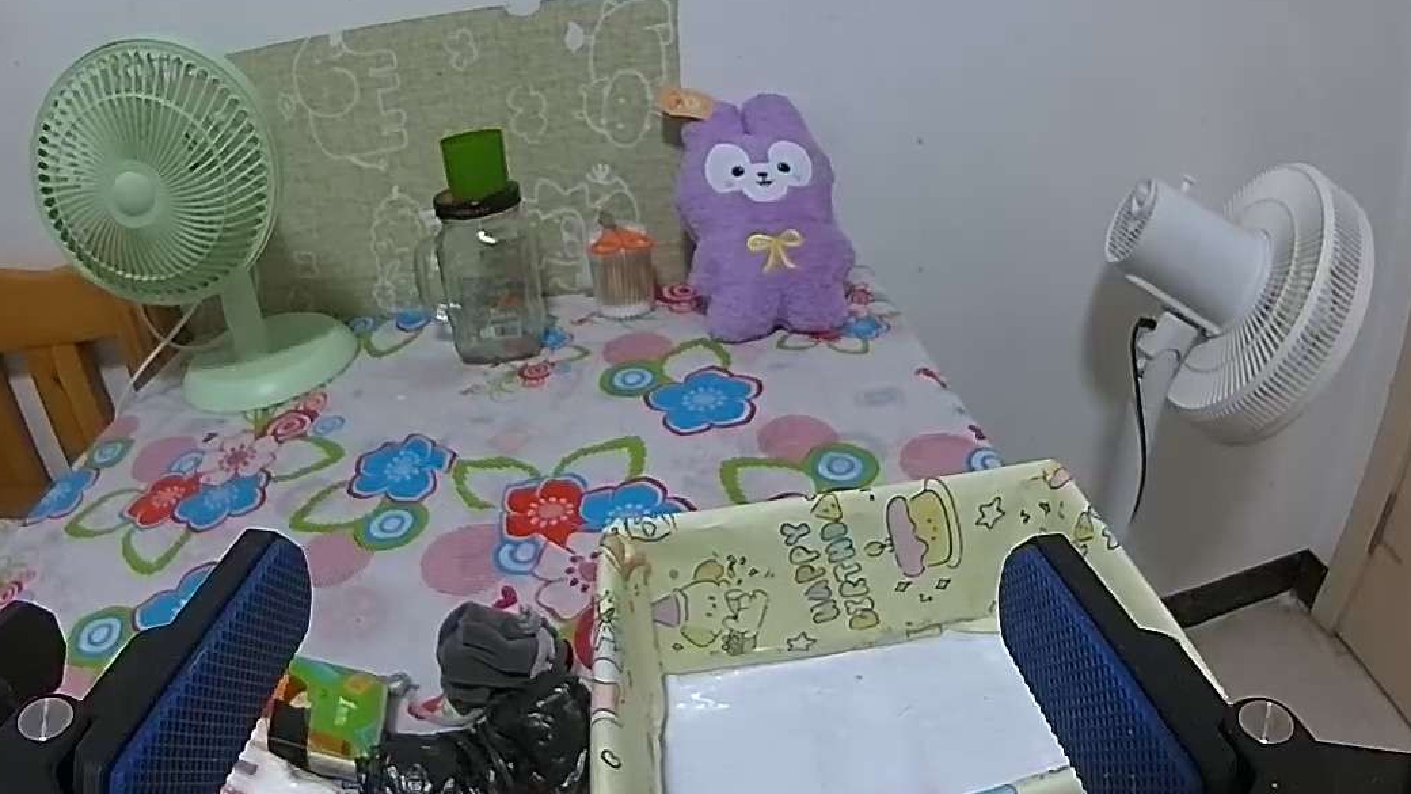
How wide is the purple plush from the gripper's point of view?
Close to 4.8 in.
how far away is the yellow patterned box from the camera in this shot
It's roughly 13.0 in from the lens.
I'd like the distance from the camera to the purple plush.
Roughly 26.3 in from the viewpoint.
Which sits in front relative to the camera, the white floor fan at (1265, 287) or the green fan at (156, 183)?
Closer: the green fan
